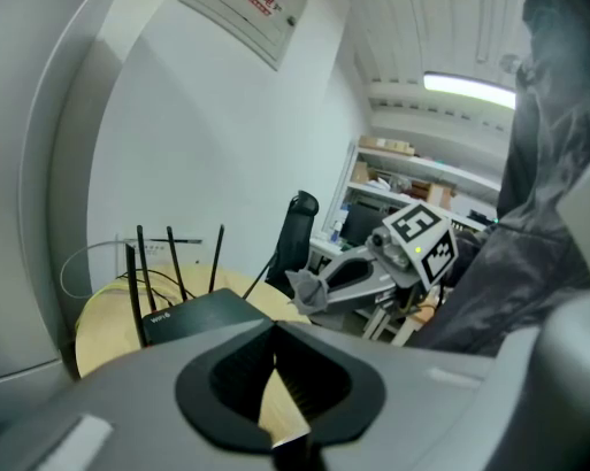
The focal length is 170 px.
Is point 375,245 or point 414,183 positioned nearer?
point 375,245

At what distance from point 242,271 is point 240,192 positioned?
0.407m

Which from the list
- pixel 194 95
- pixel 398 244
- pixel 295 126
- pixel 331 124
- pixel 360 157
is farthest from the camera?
pixel 360 157

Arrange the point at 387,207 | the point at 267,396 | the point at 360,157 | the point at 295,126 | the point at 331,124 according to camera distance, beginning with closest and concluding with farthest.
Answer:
1. the point at 267,396
2. the point at 295,126
3. the point at 331,124
4. the point at 360,157
5. the point at 387,207

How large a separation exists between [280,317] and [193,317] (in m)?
0.250

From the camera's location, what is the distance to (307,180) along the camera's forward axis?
1.293 meters

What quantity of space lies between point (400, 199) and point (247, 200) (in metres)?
1.522

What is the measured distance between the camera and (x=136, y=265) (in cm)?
42.4

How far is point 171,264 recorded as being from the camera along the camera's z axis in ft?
1.669

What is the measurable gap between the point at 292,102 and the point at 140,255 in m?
0.869

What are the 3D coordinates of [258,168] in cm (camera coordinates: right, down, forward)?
(-15.3, -29.1, 70.9)

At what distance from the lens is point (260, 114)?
2.009ft

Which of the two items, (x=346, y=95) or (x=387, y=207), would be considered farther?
(x=387, y=207)

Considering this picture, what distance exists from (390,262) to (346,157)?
1.831 metres

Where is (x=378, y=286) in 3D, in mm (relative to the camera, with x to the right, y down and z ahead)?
(102, 61, 199)

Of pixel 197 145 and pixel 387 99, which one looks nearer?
pixel 197 145

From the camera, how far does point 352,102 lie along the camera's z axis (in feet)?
5.015

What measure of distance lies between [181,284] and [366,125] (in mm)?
2506

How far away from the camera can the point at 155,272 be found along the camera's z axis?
41.6cm

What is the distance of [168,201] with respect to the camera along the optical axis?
1.513 feet

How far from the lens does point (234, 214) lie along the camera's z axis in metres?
0.695

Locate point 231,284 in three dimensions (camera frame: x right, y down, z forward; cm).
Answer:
(-21.1, 16.6, 54.5)

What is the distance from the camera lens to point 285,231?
45.41 inches
